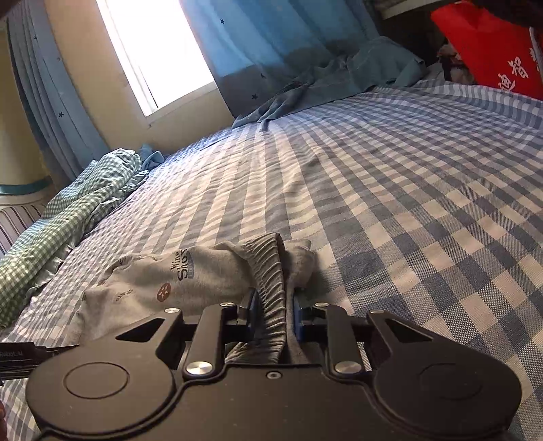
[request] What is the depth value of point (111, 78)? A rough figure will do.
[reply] 42 inches
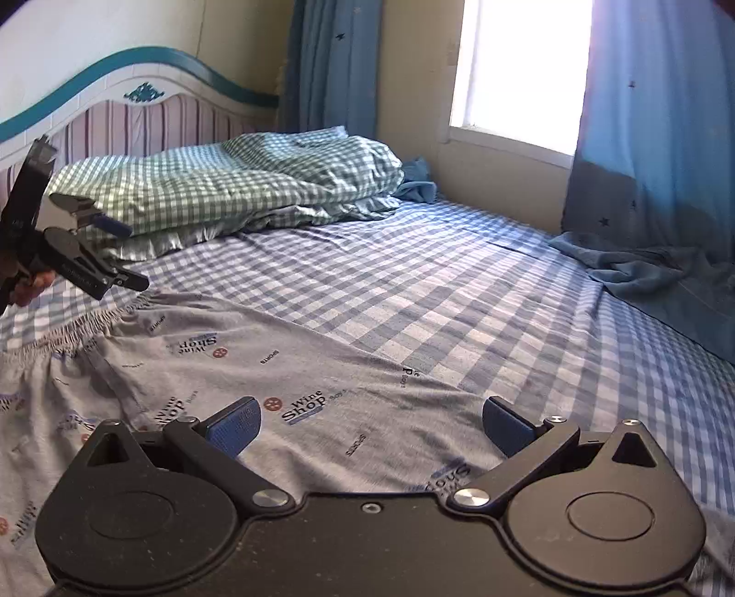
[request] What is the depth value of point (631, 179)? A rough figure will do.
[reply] 31 inches
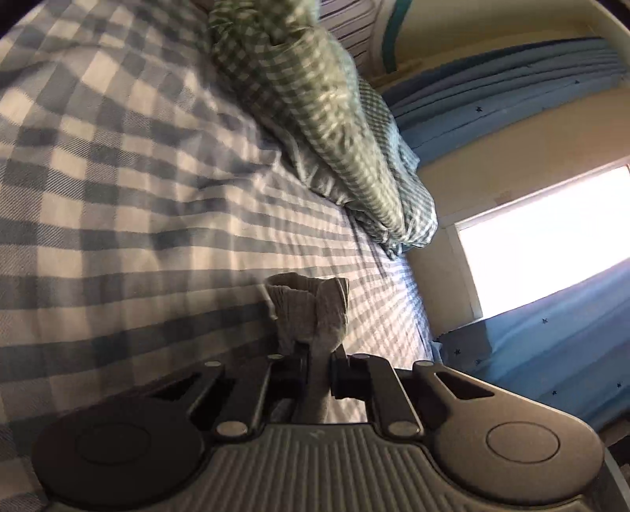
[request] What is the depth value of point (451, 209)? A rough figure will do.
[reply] 51 inches
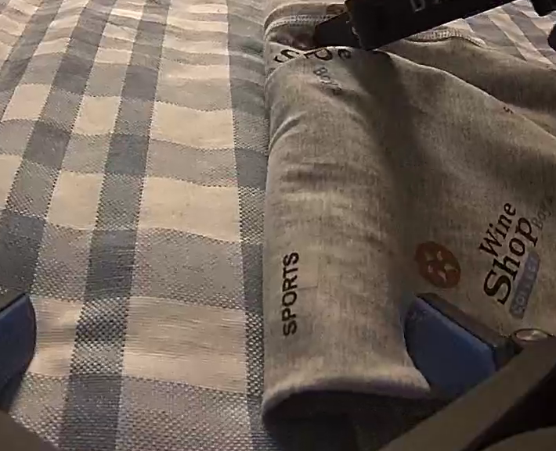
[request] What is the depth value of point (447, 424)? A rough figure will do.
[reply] 3 inches
